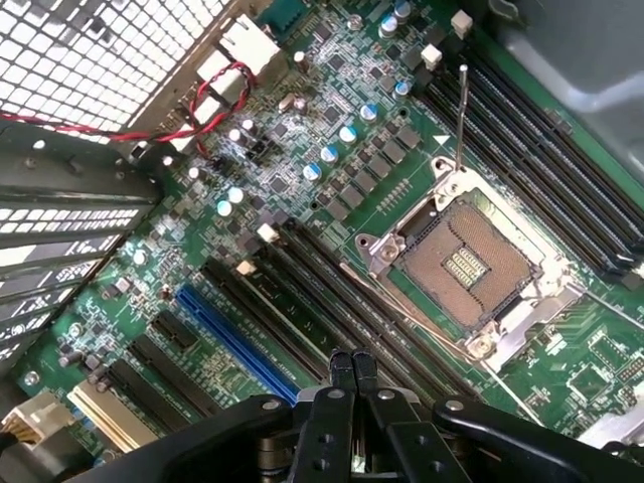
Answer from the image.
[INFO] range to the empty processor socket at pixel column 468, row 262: 20.8 cm.
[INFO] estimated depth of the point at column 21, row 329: 20.5 cm.
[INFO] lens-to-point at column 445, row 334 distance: 21.1 cm.
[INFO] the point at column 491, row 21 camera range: 19.0 cm.
